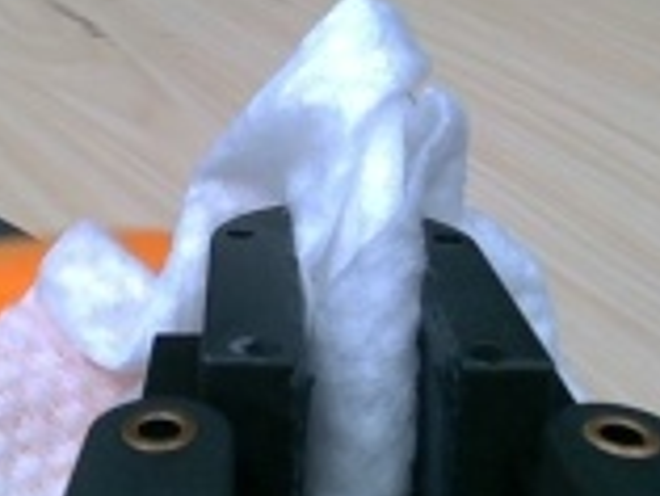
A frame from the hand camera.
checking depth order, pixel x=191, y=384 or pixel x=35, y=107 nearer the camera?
Pixel x=191, y=384, I think.
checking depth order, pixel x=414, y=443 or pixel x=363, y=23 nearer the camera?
Pixel x=414, y=443, I think.
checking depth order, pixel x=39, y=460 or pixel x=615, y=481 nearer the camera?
Pixel x=615, y=481, I think.
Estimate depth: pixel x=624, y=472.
I'd estimate 66 mm.
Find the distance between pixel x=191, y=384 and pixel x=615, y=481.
About 35 mm, straight-line.
